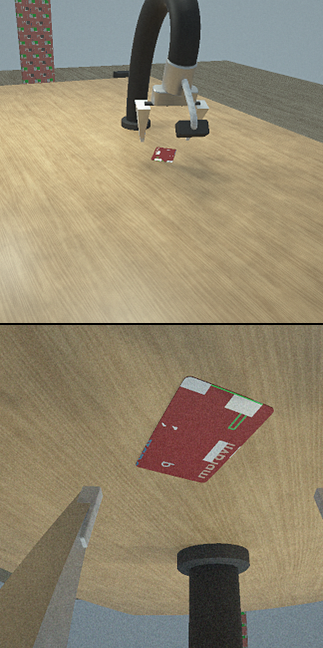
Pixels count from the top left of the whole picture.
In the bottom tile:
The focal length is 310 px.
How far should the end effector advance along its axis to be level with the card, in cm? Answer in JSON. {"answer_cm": 4.4}
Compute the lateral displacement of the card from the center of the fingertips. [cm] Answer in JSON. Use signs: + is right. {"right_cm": -0.4}
